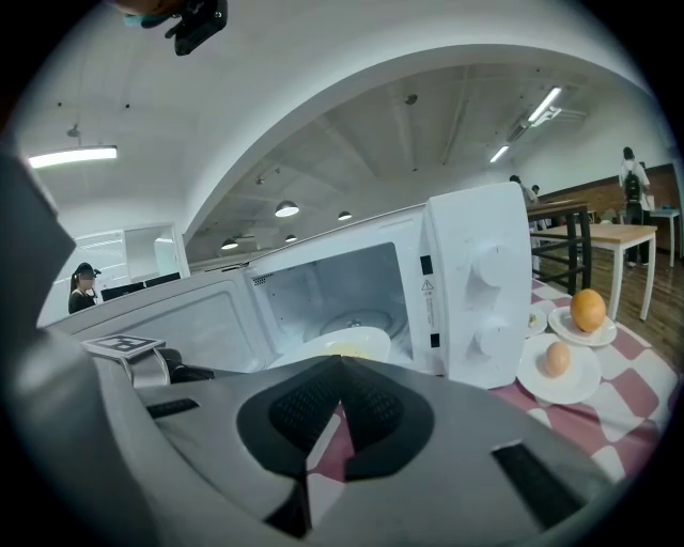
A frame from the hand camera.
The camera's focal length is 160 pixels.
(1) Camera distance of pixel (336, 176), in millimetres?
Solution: 3540mm
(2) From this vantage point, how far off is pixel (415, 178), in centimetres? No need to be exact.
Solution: 356cm
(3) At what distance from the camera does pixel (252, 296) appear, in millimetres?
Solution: 302mm
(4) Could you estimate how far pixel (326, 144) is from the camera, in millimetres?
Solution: 2426mm
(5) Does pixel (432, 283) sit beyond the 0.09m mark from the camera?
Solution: Yep
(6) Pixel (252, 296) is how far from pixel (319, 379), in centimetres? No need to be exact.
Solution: 28cm
